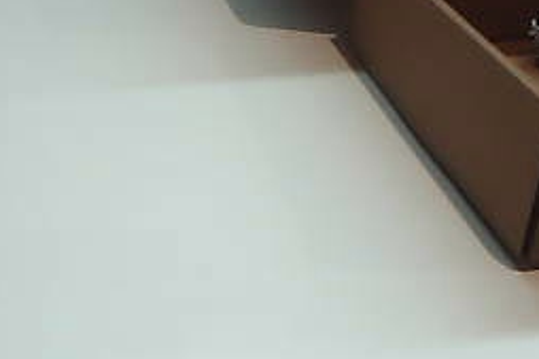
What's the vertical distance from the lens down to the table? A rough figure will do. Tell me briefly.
It's 0.22m up.

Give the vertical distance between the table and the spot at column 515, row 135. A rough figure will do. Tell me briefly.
It's 0.04m up.

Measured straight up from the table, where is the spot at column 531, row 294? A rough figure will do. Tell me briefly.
It's 0.00m up.

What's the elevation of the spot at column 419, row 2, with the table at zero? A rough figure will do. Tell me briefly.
Its height is 0.05m.

